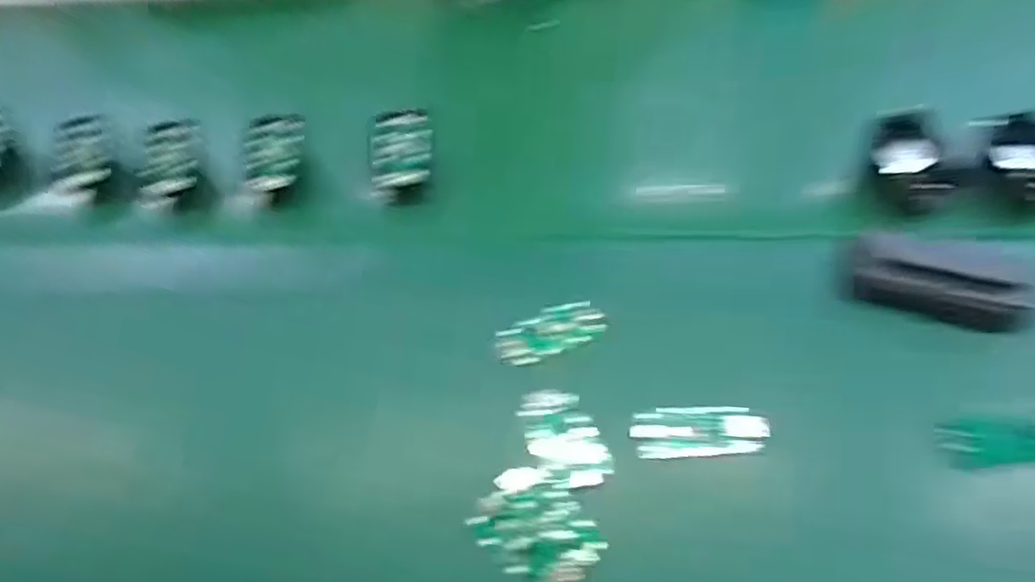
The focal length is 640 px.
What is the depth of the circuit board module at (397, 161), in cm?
51.5
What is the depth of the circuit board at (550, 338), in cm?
42.2
